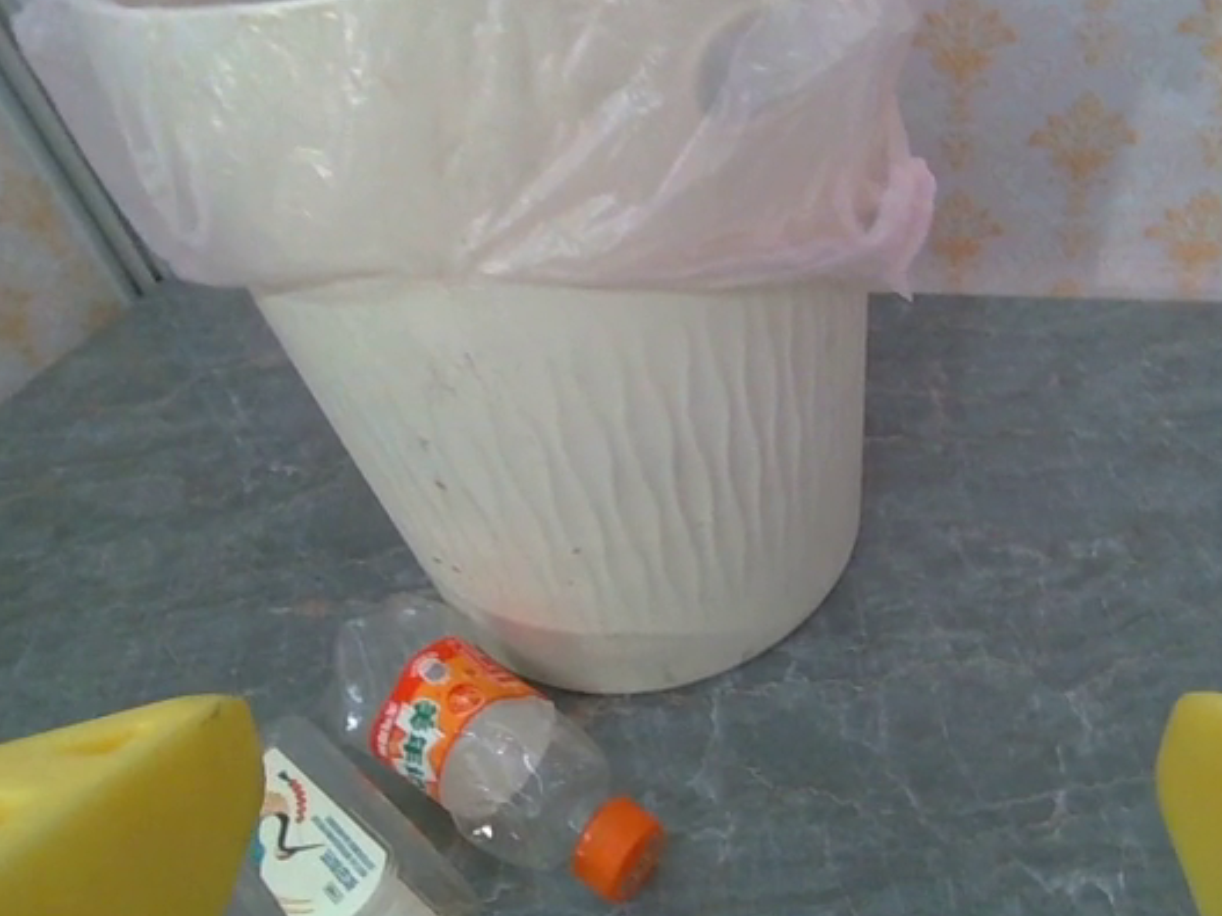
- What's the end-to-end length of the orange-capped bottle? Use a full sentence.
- Based on the photo, the length of the orange-capped bottle is estimated at 158 mm.
